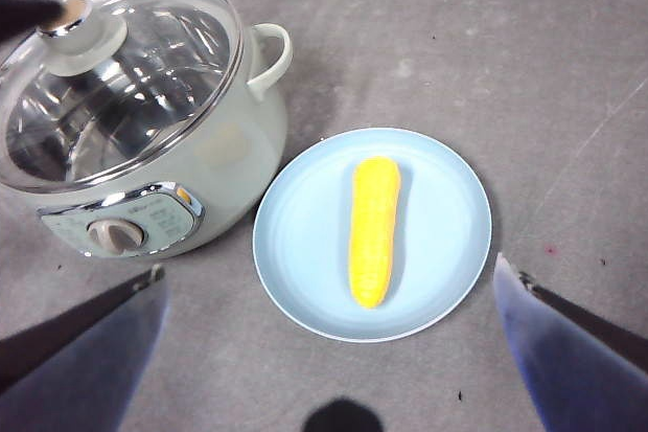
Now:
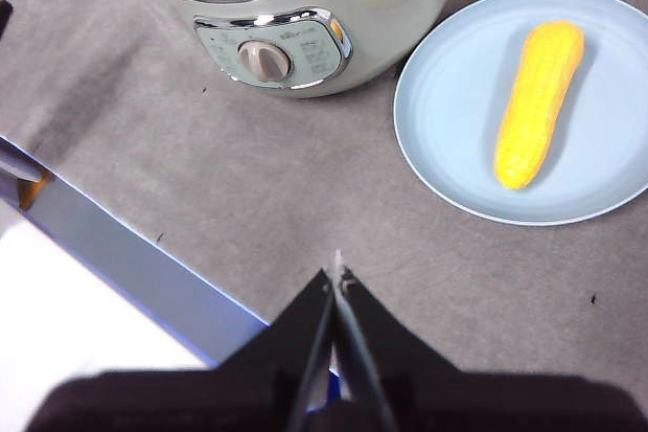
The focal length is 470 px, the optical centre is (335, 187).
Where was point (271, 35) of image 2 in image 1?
[119, 211]
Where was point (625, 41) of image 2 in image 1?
[431, 163]
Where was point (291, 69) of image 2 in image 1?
[145, 237]
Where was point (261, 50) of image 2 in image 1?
[110, 227]
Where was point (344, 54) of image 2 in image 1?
[196, 214]
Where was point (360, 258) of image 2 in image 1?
[245, 413]
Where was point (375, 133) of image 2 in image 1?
[242, 278]
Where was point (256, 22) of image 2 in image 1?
[103, 203]
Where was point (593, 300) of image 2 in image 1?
[460, 397]
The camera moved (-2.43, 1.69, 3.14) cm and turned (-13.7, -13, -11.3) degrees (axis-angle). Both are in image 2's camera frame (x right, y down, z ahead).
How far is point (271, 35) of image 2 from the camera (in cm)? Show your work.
In image 1: (119, 211)
Lens distortion: small
Corrected for the turn = (119, 211) rotated by (13.7, 13, 11.3) degrees = (244, 69)
Disparity in y = 69 − 35 = 34 px
Pixels from centre = 69 − 187 = -118 px
Depth = (focal length × move down − pixels from centre × move ahead) ÷ disparity = (470 × 1.69 − (-118) × 3.14) ÷ 34 = (794.3 − (-370.52)) ÷ 34 = 1164.82 ÷ 34 = 34.3 cm
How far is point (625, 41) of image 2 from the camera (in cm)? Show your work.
In image 1: (431, 163)
Lens distortion: small
Corrected for the turn = (431, 163) rotated by (13.7, 13, 11.3) degrees = (571, 74)
Disparity in x = 571 − 625 = -54 px
Pixels from centre = 571 − 335 = 236 px
Depth = (focal length × move right − pixels from centre × move ahead) ÷ disparity = (470 × (-2.43) − 236 × 3.14) ÷ (-54) = (-1142.1 − 741.04) ÷ (-54) = -1883.14 ÷ (-54) = 34.9 cm
